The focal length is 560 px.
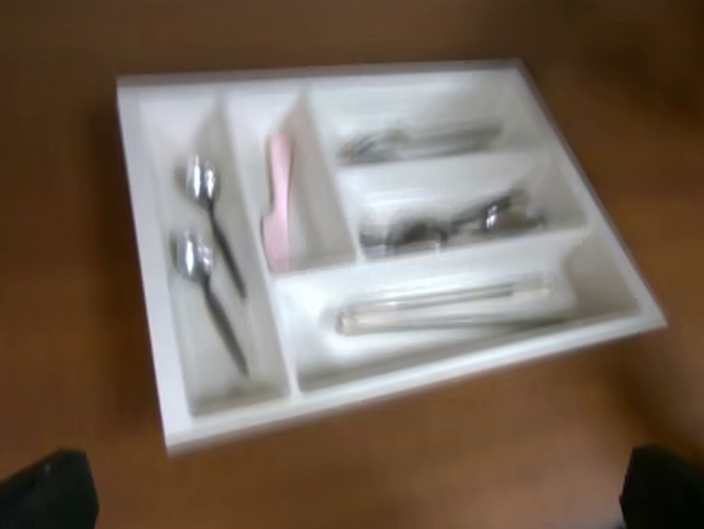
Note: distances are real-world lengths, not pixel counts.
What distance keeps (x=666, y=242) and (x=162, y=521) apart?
576 mm

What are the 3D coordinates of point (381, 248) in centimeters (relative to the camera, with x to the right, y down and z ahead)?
(2.8, -1.5, 53.4)

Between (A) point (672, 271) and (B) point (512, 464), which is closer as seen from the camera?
(B) point (512, 464)

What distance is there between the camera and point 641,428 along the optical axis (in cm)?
49.3

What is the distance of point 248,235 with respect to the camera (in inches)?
18.61

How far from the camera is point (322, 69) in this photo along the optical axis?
652 millimetres

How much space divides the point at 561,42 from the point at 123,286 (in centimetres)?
66.0

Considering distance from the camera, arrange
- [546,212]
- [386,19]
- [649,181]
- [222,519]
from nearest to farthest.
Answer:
[222,519] < [546,212] < [649,181] < [386,19]

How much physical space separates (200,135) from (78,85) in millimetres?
141

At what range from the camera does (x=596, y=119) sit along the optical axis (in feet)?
2.313

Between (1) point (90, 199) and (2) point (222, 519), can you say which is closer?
(2) point (222, 519)

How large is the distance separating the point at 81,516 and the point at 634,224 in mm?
649

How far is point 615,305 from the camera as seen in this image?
0.514 m

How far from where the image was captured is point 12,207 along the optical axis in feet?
1.601

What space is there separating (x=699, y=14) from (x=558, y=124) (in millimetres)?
439

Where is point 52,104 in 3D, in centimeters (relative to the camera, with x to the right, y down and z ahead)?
(-29.2, -15.6, 55.3)

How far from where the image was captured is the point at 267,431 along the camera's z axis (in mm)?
431

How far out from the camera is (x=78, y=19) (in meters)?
0.618

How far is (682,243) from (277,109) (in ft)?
1.542

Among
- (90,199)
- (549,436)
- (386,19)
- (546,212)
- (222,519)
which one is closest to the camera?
(222,519)

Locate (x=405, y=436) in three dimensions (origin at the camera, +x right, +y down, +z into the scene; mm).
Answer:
(44, 140, 450)

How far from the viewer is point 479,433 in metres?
0.462

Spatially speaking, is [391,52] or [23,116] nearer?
[23,116]
